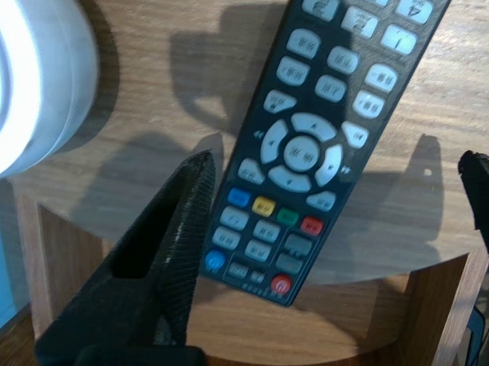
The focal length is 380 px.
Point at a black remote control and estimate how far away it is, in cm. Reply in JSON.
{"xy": [366, 8], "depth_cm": 11.7}
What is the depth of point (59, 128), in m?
0.119
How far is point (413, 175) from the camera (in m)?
0.158
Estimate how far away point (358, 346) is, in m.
0.294
